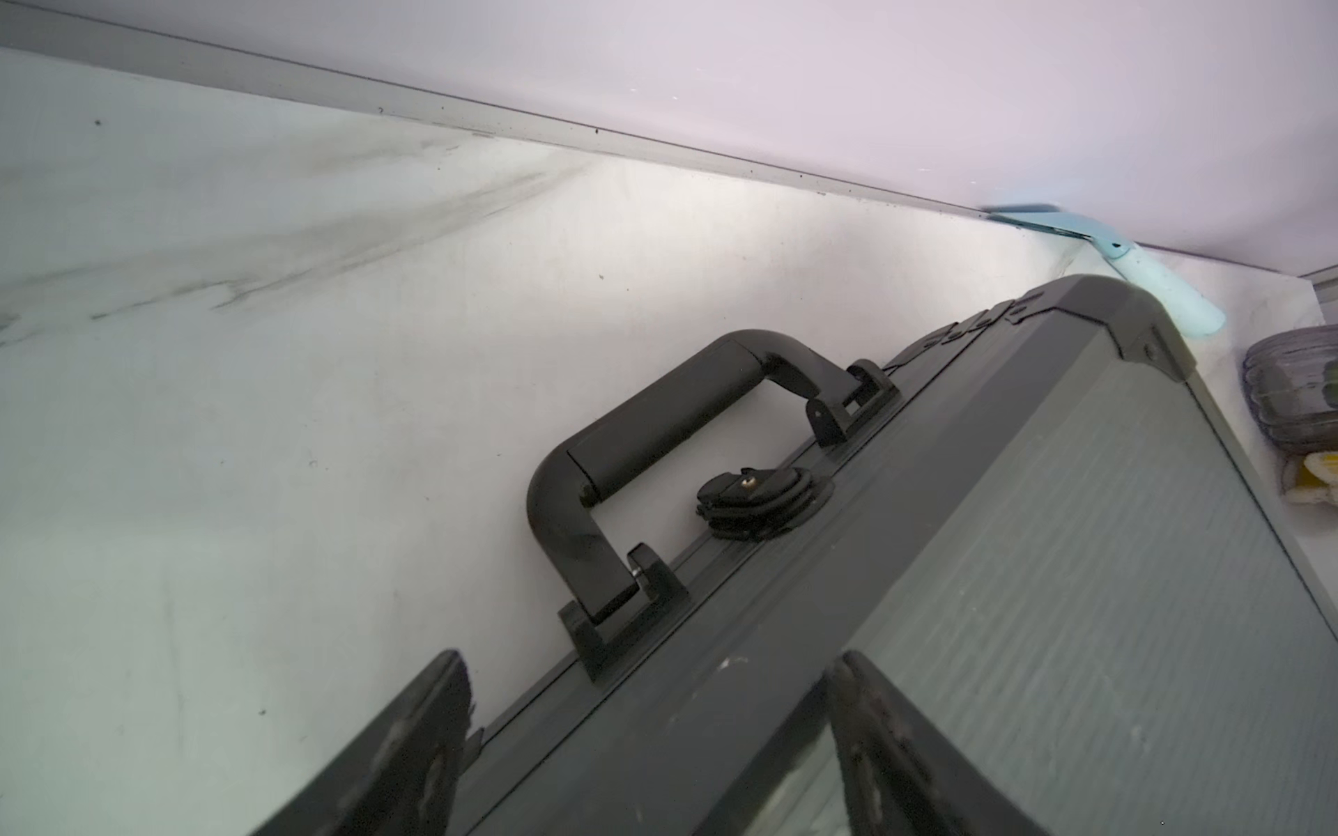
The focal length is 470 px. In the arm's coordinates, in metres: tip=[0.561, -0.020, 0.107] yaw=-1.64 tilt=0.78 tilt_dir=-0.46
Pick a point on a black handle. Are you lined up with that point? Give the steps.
Black handle: at (674, 426)
Where the gripper would land if it went straight down: (613, 640)
Offset right in the image ≈ 0.028 m
Offset up in the image ≈ 0.062 m
Image right, in the arm's axes = (cos(yaw), sin(yaw)) = (cos(-1.64), sin(-1.64)) = (-0.069, -0.998)
Image up, in the arm's axes = (-sin(yaw), cos(yaw)) = (0.998, -0.069)
Move = offset right × image right + offset up × image up = 0.028 × (-0.069, -0.998) + 0.062 × (0.998, -0.069) = (0.060, -0.032) m
Goal = tip + move = (0.561, -0.020) + (0.060, -0.032) = (0.621, -0.052) m
Length of the move = √(0.060² + (-0.032)²) = 0.068 m
Lined up (within 0.02 m)? 0.068 ≥ 0.02, so no
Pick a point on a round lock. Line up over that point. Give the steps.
Round lock: at (761, 499)
Where the gripper would land if it went straight down: (613, 640)
Offset right in the image ≈ 0.046 m
Offset up in the image ≈ 0.036 m
Image right, in the arm's axes = (cos(yaw), sin(yaw)) = (cos(-1.64), sin(-1.64)) = (-0.069, -0.998)
Image up, in the arm's axes = (-sin(yaw), cos(yaw)) = (0.998, -0.069)
Move = offset right × image right + offset up × image up = 0.046 × (-0.069, -0.998) + 0.036 × (0.998, -0.069) = (0.033, -0.048) m
Goal = tip + move = (0.561, -0.020) + (0.033, -0.048) = (0.594, -0.068) m
Length of the move = √(0.033² + (-0.048)²) = 0.058 m
Lined up to begin with (within 0.02 m)? 0.058 ≥ 0.02, so no
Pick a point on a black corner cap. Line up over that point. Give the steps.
Black corner cap: at (1130, 311)
Where the gripper would land if it went straight down: (613, 640)
Offset right in the image ≈ 0.162 m
Offset up in the image ≈ 0.093 m
Image right, in the arm's axes = (cos(yaw), sin(yaw)) = (cos(-1.64), sin(-1.64)) = (-0.069, -0.998)
Image up, in the arm's axes = (-sin(yaw), cos(yaw)) = (0.998, -0.069)
Move = offset right × image right + offset up × image up = 0.162 × (-0.069, -0.998) + 0.093 × (0.998, -0.069) = (0.082, -0.168) m
Goal = tip + move = (0.561, -0.020) + (0.082, -0.168) = (0.643, -0.188) m
Length of the move = √(0.082² + (-0.168)²) = 0.187 m
Lined up to begin with (within 0.02 m)? 0.187 ≥ 0.02, so no
